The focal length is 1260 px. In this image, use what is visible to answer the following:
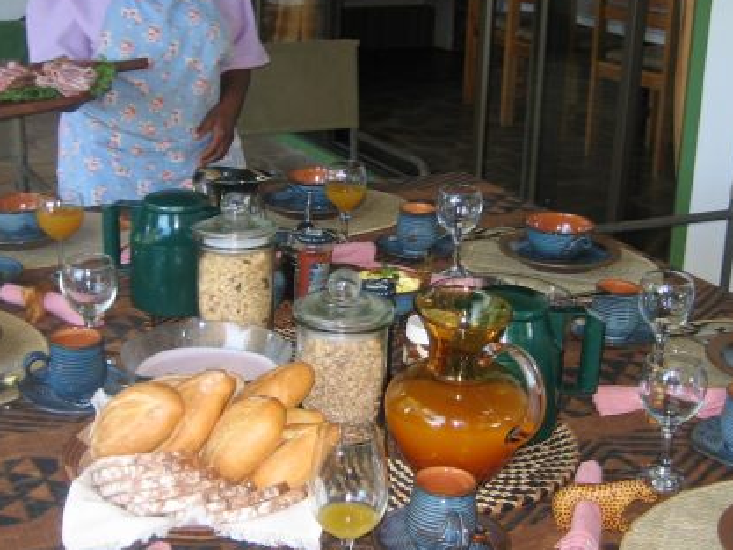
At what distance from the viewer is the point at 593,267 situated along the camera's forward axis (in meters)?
2.22

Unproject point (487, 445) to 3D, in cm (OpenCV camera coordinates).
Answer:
(13, 19, 140)

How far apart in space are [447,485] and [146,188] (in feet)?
5.24

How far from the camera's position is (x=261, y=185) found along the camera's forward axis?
2644 mm

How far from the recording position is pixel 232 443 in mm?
1419

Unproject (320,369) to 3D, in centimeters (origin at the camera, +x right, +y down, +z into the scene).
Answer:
(-6, 12, 157)

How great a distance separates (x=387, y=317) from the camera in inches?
60.9

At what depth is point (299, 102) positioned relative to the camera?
3615 mm

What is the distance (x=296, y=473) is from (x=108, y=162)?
148 cm

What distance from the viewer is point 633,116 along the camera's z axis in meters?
3.99

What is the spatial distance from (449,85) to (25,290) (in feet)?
19.9

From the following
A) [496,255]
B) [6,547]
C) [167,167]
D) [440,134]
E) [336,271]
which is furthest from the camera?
[440,134]

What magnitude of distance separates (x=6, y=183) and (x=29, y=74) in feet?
11.1

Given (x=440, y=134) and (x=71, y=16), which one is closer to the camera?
(x=71, y=16)

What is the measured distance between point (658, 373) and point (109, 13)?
159 centimetres

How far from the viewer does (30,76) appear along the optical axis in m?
2.39

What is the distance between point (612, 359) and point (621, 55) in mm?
2323

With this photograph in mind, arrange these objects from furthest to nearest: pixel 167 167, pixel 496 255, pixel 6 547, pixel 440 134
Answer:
pixel 440 134 > pixel 167 167 > pixel 496 255 > pixel 6 547

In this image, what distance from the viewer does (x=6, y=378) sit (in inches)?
68.0

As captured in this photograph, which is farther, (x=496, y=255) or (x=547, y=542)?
(x=496, y=255)

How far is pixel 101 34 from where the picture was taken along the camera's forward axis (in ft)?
8.74

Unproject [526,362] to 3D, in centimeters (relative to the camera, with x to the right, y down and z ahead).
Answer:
(18, 10, 145)
